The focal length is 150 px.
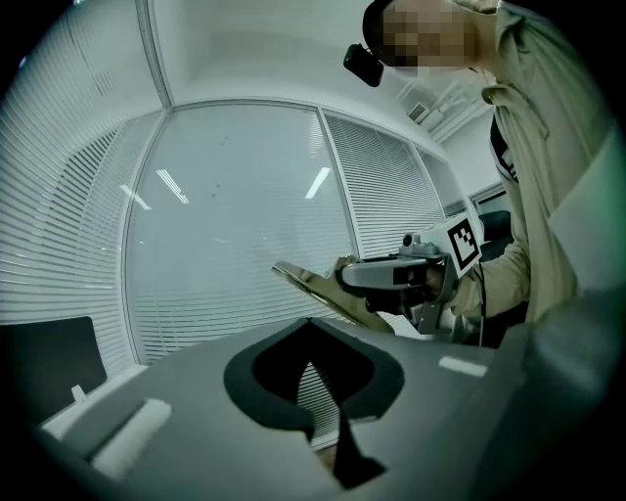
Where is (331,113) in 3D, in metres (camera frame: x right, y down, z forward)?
(0.134, -1.085, 0.915)

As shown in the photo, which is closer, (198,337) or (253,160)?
(198,337)

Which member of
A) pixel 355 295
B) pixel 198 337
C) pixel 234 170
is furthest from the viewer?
pixel 234 170

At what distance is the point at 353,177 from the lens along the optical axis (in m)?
0.80

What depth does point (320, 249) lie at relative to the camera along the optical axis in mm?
644

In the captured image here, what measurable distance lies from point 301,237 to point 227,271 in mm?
335

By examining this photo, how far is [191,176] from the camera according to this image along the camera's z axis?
0.56m

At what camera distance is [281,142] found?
0.73m

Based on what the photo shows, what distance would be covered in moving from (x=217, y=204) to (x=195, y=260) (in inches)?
10.15

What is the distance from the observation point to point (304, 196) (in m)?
0.68

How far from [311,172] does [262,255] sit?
0.50 m

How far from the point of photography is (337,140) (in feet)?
2.79

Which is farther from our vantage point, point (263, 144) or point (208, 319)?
point (263, 144)

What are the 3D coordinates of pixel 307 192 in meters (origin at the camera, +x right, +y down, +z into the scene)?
(-0.032, -0.283, 0.694)

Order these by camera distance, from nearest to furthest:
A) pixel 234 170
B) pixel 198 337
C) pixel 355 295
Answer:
pixel 355 295, pixel 198 337, pixel 234 170

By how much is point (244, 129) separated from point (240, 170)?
0.35 m

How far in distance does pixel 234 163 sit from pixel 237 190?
6.69 inches

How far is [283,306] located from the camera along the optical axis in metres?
0.55

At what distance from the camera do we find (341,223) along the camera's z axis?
0.70 m

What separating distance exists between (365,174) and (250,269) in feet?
2.73

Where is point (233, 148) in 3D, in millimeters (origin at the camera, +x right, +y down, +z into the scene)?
(-439, -554, 650)

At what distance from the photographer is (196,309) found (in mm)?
459

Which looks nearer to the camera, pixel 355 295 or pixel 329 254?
pixel 355 295
